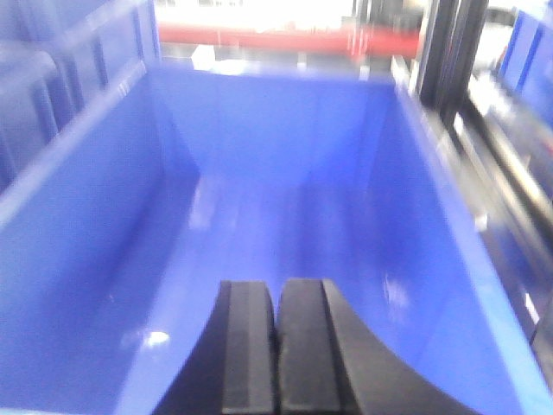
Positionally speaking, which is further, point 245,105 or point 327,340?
point 245,105

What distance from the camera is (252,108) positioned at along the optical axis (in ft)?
1.957

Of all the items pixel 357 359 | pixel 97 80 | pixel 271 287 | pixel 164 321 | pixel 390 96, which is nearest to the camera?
pixel 357 359

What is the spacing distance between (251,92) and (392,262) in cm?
29.1

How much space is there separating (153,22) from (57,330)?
0.760 m

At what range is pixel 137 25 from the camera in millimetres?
869

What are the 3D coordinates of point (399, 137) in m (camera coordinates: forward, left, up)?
(0.502, -0.146, 0.066)

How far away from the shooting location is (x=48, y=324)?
0.364m

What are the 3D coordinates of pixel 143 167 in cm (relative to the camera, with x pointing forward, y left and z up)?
(56.5, 17.3, 3.5)

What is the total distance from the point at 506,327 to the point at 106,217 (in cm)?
38.5

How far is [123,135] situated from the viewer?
49.9 centimetres

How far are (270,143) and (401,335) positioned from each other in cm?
32.4

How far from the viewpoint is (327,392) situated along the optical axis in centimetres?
7.6

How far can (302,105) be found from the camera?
59.1 cm

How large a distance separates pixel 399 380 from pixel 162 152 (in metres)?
0.590

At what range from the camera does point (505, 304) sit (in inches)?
10.32

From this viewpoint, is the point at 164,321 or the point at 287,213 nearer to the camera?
the point at 164,321

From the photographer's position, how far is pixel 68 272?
1.285 ft

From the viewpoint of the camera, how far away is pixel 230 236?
1.809 ft

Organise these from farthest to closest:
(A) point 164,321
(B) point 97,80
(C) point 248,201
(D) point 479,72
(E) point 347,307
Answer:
(D) point 479,72, (B) point 97,80, (C) point 248,201, (A) point 164,321, (E) point 347,307

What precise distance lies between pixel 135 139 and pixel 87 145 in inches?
4.54

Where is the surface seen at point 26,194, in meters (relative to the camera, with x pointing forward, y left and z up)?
(0.334, 0.193, 0.000)

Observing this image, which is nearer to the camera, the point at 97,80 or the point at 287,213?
the point at 287,213
